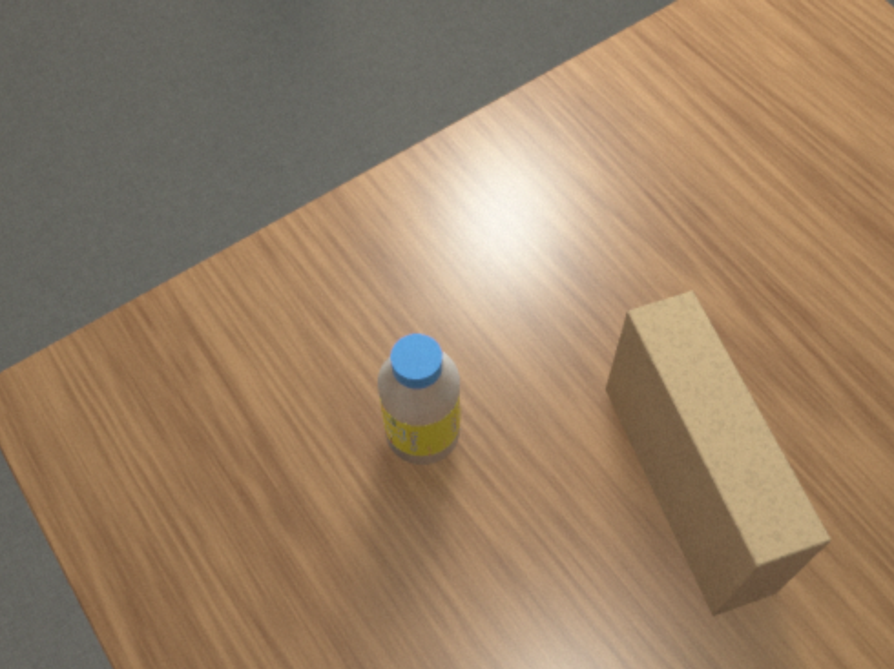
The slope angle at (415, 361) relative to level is 0 degrees.
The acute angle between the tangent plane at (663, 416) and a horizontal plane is 90 degrees.
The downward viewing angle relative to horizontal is 60 degrees.
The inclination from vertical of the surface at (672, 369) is 89 degrees.
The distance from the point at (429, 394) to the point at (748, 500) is 18.7 centimetres.
